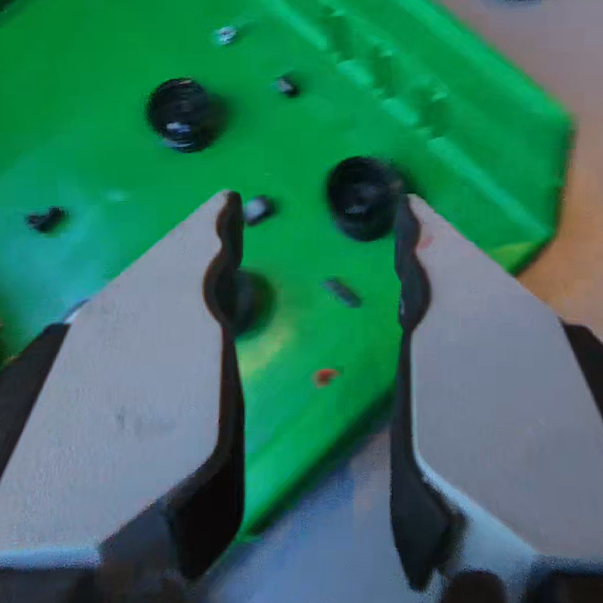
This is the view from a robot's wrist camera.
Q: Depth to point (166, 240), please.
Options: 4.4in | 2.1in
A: 4.4in
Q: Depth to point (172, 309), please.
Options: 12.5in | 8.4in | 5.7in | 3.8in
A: 3.8in
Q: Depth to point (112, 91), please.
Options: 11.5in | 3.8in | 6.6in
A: 11.5in
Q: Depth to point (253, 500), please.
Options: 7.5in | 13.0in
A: 7.5in
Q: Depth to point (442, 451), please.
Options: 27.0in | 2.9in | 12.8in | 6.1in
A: 2.9in
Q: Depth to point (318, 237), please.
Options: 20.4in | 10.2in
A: 10.2in
